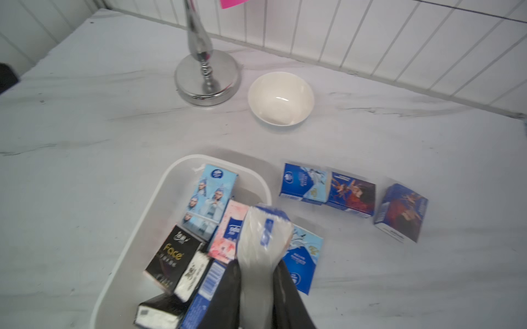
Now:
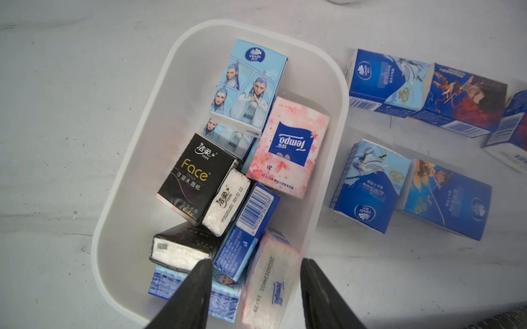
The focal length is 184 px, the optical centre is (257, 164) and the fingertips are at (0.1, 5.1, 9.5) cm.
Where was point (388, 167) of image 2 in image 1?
[307, 243]
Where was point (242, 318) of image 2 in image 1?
out of view
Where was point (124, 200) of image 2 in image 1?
[120, 277]
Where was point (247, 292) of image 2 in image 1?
out of view
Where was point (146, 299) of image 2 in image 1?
out of view
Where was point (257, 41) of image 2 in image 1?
[218, 165]
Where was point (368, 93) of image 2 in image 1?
[292, 191]
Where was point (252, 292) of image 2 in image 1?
out of view
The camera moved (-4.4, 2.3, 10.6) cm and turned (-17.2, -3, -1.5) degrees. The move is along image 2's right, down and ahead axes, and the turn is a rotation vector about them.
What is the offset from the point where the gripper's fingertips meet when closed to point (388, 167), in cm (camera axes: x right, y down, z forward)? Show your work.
Match in image 1: (307, 243)
Lens distortion: small
Corrected for the turn = (307, 243) rotated by (17.2, 3, 1.5) degrees = (312, 185)
Parallax in x = 312 − 388 = -76 px
Pixels from centre = 312 − 257 = 55 px
Depth = (focal length × move right − pixels from centre × move ahead) / parallax = (184 × (-4.4) − 55 × 10.6) / (-76) = (-809.6 − 583) / (-76) = -1392.6 / (-76) = 18.3 cm
Right of the camera = (x − centre x) × depth / focal length = (388 − 257) × 18.3 / 184 = 13.0 cm
Down from the camera = (y − centre y) × depth / focal length = (167 − 164) × 18.3 / 184 = 0.3 cm
Offset = (right, down, depth) − fingertips = (13.0, 0.3, 18.3) − (0.1, 5.1, 9.5) = (12.9, -4.8, 8.8) cm
Is that point where the fingertips would close? no
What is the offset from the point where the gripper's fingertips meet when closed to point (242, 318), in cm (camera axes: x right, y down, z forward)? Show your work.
Match in image 1: out of view, so can't triangulate
Depth by eye ≈ 12.3 cm
Right of the camera ≈ -0.9 cm
Down from the camera ≈ 9.6 cm
Offset = (right, down, depth) − fingertips = (-0.9, 9.6, 12.3) − (0.1, 5.1, 9.5) = (-1.0, 4.5, 2.8) cm
Is that point where the fingertips would close? no
